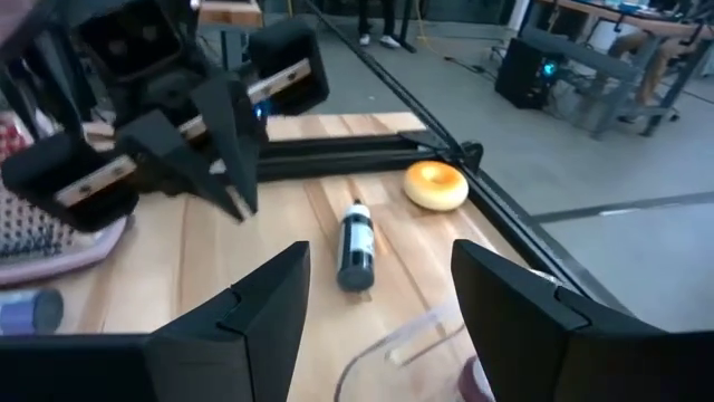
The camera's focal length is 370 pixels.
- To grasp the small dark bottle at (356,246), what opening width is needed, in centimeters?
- 3.3 cm
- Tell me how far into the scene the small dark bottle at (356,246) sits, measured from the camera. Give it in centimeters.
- 34.6 cm
